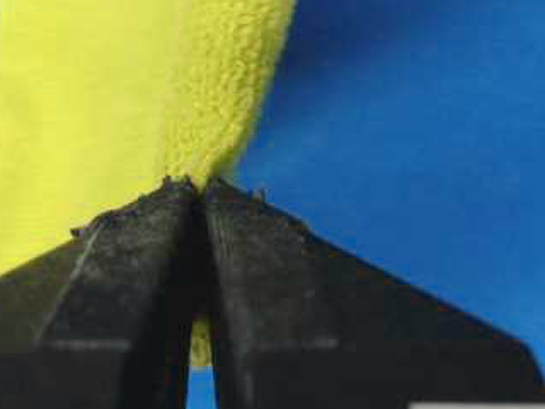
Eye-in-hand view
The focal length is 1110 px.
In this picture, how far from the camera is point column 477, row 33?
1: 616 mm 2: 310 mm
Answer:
2
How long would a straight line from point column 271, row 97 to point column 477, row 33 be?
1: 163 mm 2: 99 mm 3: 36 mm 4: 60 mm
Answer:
4
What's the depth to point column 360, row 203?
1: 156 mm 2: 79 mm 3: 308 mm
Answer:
3
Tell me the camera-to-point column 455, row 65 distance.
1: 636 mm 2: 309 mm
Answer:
2
